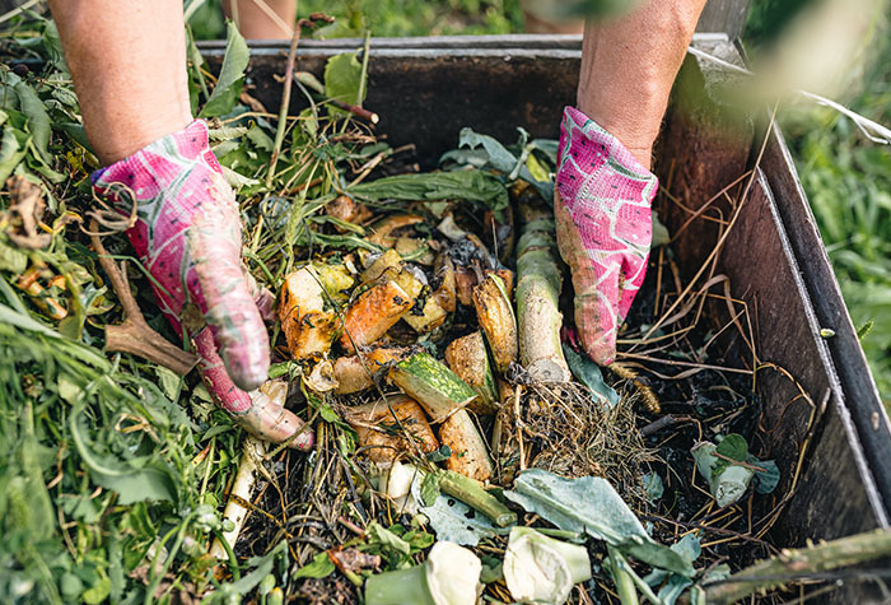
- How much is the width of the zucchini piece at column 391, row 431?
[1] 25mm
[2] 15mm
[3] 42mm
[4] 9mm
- [3] 42mm
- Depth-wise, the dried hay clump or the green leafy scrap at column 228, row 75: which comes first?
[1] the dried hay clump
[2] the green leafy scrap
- [1] the dried hay clump
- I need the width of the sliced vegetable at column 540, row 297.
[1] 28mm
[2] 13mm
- [1] 28mm
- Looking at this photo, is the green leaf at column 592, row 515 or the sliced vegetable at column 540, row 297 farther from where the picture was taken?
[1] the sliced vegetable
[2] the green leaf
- [1] the sliced vegetable
